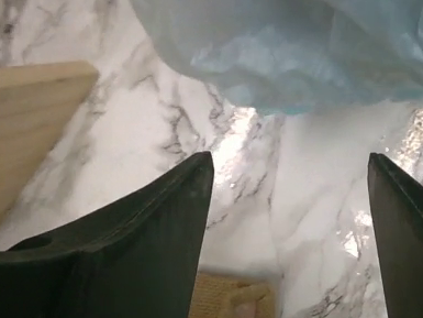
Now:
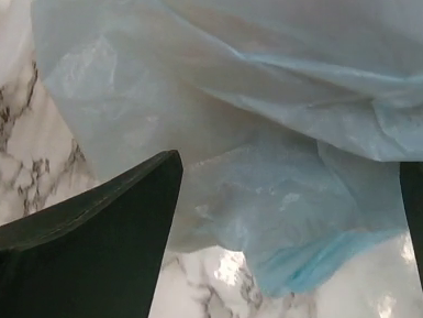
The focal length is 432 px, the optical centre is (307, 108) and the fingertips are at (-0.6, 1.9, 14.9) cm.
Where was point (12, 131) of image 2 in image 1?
out of view
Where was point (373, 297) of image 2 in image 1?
[337, 141]
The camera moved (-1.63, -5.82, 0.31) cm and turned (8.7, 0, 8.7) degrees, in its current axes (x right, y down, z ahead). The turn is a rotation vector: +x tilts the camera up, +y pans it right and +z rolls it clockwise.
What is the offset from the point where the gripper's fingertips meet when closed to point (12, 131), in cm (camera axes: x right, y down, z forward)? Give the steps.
In image 1: out of view, so can't triangulate
Depth by eye ≈ 27.3 cm
Right of the camera ≈ -18.9 cm
Down from the camera ≈ 1.5 cm
Offset = (right, down, depth) - fingertips = (-18.9, 1.5, 27.3) - (-0.6, 1.9, 14.9) = (-18.3, -0.4, 12.4) cm
Would closing now pinch that exact spot? no
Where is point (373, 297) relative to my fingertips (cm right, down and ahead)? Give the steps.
In image 1: (337, 141)
Lens distortion: small
Corrected for the turn = (337, 141) rotated by (-8.7, 0, -8.7) degrees = (347, 203)
Disparity in y = 203 - 297 = -94 px
Pixels from centre = 203 - 108 = 95 px
Depth = (focal length * move down - pixels from centre * move ahead) / disparity = (432 * (-5.82) - 95 * 0.31) / (-94) = (-2514.24 - 29.45) / (-94) = -2543.69 / (-94) = 27.1 cm
Right of the camera = (x - centre x) * depth / focal length = (373 - 307) * 27.1 / 432 = 4.1 cm
Down from the camera = (y - centre y) * depth / focal length = (297 - 108) * 27.1 / 432 = 11.9 cm
Offset = (right, down, depth) - fingertips = (4.1, 11.9, 27.1) - (-0.6, 1.9, 14.9) = (4.7, 10.0, 12.2) cm
Would closing now pinch that exact spot? no
